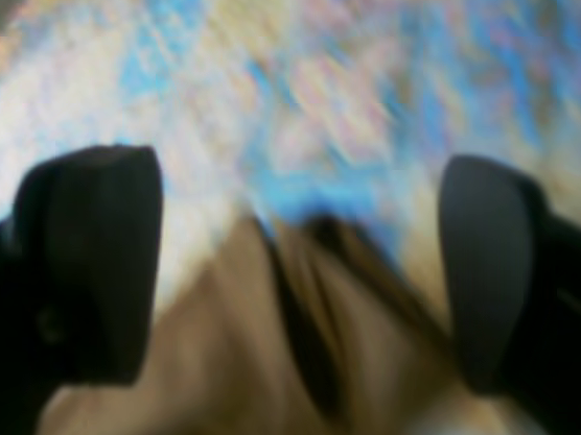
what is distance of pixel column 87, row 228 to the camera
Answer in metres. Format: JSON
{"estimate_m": 0.080}

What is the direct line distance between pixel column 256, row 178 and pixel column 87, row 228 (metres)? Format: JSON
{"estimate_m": 0.169}

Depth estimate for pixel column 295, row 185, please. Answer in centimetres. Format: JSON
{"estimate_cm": 23.1}

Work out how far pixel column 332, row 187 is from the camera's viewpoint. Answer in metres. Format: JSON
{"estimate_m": 0.219}

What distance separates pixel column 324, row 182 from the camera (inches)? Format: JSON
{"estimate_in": 8.8}

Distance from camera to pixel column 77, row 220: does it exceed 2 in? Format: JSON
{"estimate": true}

